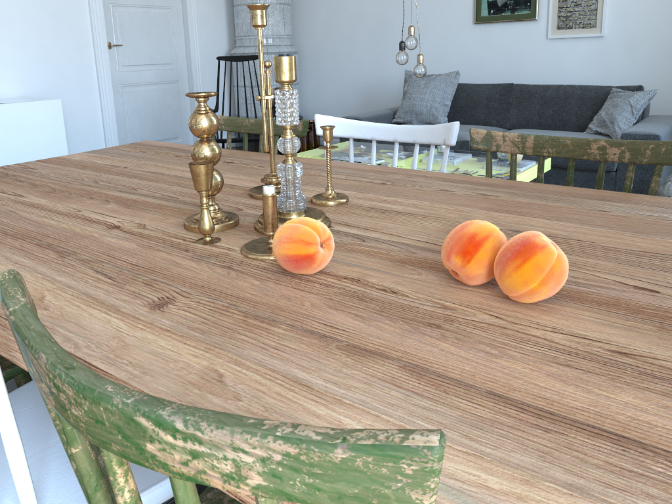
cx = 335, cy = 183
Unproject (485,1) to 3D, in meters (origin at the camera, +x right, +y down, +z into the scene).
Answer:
(1.31, -1.58, 5.04)

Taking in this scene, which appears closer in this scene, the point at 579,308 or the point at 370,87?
the point at 579,308

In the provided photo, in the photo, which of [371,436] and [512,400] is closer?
[371,436]

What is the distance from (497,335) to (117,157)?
1492 mm

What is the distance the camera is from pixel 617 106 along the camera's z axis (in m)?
3.94

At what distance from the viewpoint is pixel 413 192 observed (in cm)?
127

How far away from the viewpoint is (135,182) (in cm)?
146

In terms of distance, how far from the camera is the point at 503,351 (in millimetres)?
601

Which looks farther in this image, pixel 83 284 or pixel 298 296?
pixel 83 284

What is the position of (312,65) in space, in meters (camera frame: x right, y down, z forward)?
(-0.25, -1.29, 6.31)

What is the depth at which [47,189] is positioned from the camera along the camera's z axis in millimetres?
1418

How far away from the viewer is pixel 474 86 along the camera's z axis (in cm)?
488

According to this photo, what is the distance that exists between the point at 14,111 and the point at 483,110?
3550 millimetres

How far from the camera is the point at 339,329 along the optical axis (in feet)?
2.15

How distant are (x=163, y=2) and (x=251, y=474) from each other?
5.86 m

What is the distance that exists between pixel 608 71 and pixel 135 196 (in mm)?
4273

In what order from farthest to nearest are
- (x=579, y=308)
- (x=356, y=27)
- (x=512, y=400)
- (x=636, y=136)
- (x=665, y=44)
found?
(x=356, y=27) → (x=665, y=44) → (x=636, y=136) → (x=579, y=308) → (x=512, y=400)

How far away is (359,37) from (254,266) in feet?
17.3

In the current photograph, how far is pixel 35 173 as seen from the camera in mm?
1619

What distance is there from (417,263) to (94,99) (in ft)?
16.0

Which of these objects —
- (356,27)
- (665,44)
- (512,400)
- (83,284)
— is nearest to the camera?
(512,400)

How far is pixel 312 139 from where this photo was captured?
6274 millimetres

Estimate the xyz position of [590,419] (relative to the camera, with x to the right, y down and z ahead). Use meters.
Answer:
(0.21, 0.20, 0.49)
